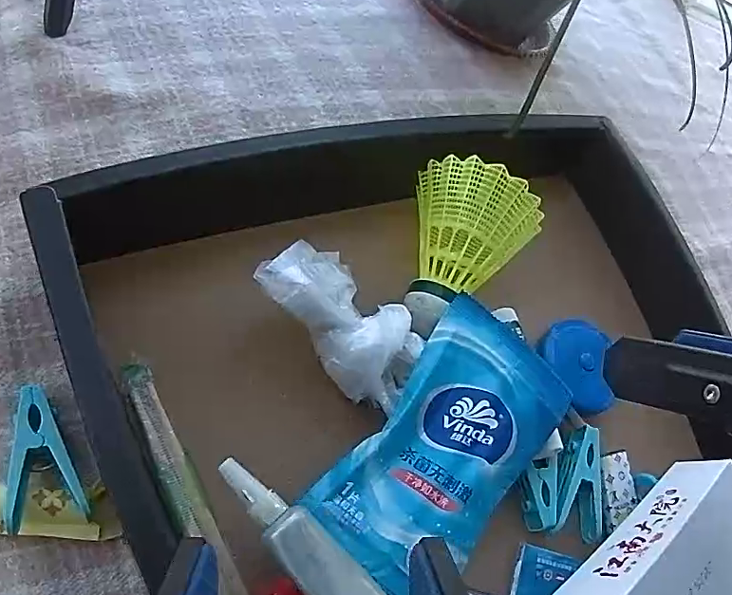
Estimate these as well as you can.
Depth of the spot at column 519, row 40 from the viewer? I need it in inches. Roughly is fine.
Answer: ~16in
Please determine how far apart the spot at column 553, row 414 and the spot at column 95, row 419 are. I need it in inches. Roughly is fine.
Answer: ~7in
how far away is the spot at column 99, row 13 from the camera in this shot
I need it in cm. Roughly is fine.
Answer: ~29cm
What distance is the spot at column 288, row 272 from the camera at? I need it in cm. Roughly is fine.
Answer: ~20cm
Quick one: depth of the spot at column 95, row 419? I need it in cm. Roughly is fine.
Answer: ~15cm
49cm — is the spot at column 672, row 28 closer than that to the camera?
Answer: No
